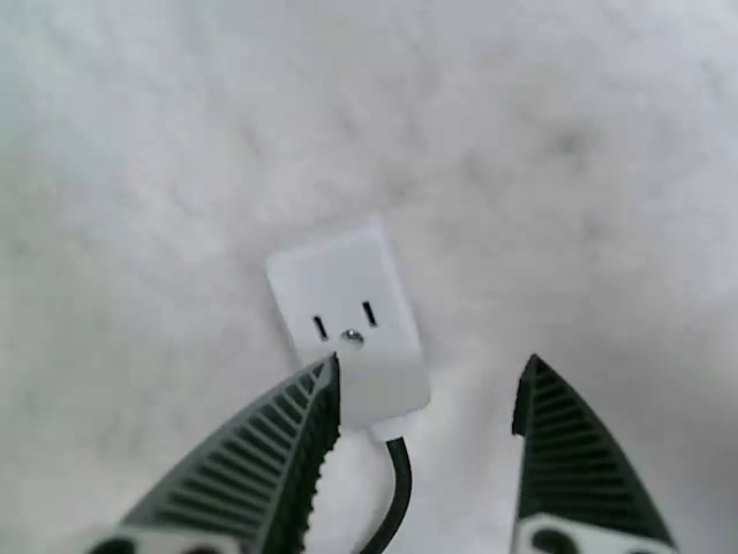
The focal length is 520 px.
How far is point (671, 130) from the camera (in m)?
0.123
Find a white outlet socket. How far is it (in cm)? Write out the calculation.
Location: (337, 285)
Endpoints: (295, 347), (410, 308)
Size in the image = √((410 - 295)² + (347 - 308)²) = 121 px
Actual size ≈ 3.3 cm
Distance from the camera = focal length · actual size / size in the image = 520 · 3.3 / 121 = 14.2 cm
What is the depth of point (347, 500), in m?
0.163
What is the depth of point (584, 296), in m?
0.138
